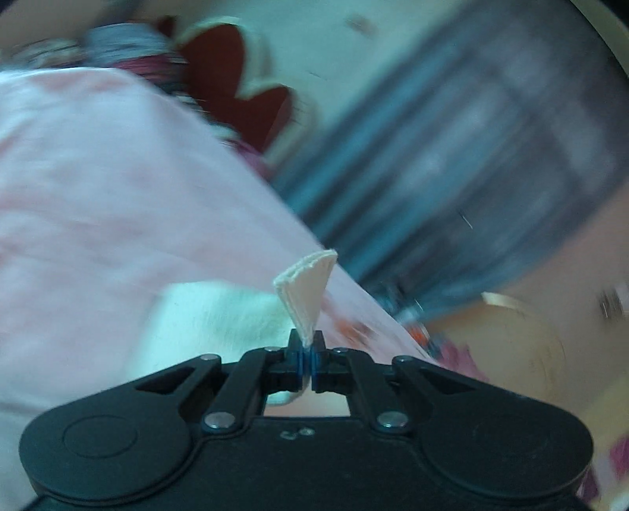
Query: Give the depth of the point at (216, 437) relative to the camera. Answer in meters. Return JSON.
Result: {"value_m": 0.05}
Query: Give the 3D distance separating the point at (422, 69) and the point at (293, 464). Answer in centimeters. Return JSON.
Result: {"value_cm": 161}
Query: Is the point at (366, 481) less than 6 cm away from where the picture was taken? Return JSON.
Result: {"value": true}
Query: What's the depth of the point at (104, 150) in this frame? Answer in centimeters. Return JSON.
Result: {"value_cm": 23}
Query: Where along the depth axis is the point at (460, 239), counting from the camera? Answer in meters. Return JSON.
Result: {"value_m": 1.43}
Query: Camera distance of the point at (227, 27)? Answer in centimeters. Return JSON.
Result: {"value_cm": 126}
